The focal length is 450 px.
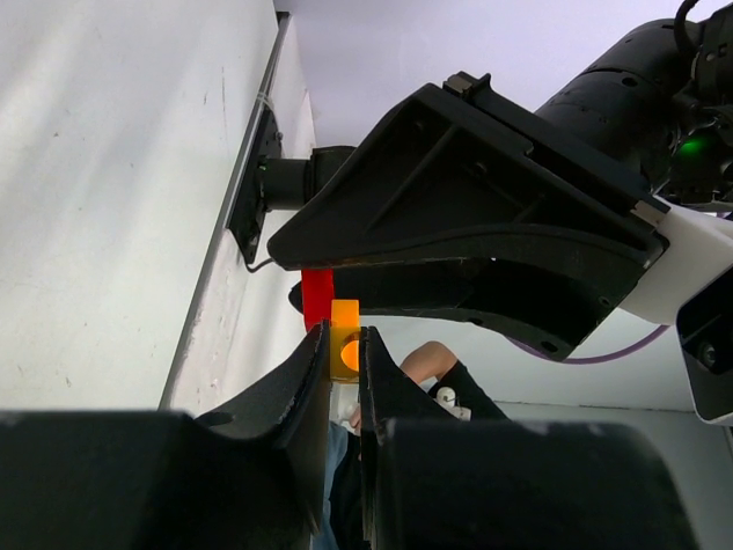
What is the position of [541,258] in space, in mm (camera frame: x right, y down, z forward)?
(55, -5, 142)

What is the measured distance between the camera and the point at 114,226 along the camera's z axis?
0.290 m

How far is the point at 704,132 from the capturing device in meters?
0.195

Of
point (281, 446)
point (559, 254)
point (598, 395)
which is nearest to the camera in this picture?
point (281, 446)

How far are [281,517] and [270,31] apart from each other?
645mm

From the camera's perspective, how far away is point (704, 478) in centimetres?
178.4

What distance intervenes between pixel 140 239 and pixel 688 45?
32.9 centimetres

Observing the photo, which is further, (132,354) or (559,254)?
(132,354)

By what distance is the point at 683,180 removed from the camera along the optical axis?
0.216m

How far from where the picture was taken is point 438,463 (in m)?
0.031

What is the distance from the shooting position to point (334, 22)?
2.178 feet

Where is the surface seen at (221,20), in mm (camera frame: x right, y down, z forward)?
(-141, -248, 439)

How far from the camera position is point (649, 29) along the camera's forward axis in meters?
0.201

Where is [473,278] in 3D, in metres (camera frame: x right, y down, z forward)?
(0.045, 0.001, 0.191)

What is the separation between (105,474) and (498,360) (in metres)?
1.837

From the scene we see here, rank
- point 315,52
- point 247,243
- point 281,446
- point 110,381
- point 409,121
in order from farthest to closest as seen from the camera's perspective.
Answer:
point 315,52 > point 247,243 > point 110,381 > point 409,121 > point 281,446

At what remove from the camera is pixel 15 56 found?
210 mm

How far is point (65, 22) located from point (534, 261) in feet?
0.880

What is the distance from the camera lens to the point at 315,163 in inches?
20.55

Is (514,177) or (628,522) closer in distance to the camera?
(628,522)

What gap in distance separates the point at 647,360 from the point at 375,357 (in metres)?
1.841

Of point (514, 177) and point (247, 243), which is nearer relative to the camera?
point (514, 177)
